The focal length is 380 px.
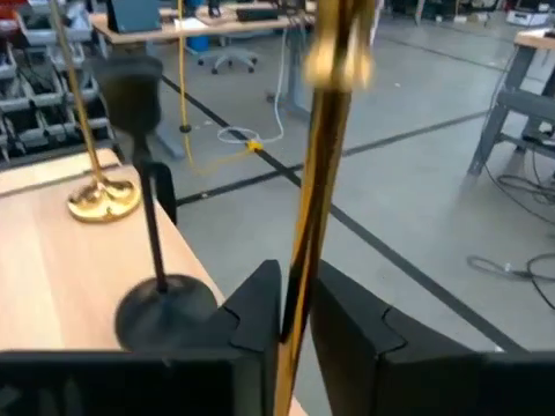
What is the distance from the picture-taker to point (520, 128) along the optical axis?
98.12 inches

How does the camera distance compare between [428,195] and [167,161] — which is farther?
[167,161]

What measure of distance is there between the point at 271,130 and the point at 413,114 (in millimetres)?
1279

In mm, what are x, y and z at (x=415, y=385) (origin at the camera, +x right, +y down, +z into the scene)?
(18, 23, 49)

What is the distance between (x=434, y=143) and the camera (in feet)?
9.297

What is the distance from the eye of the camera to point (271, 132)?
9.442ft

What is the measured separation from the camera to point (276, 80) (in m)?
3.896

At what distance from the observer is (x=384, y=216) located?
2061 mm

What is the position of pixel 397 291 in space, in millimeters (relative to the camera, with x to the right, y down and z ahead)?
(504, 355, 1616)

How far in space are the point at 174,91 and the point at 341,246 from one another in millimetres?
2434

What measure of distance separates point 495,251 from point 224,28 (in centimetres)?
194.9

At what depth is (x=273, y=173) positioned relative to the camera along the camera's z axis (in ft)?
7.792

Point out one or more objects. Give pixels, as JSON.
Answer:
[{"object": "gold candle stick holder", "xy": [318, 173]}]

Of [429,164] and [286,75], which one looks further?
[286,75]

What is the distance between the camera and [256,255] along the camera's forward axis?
174.8 cm

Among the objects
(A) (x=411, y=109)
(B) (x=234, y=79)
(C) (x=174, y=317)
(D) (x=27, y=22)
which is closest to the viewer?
(C) (x=174, y=317)

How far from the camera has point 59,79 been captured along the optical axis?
6.510 ft

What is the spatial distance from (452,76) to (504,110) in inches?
87.27
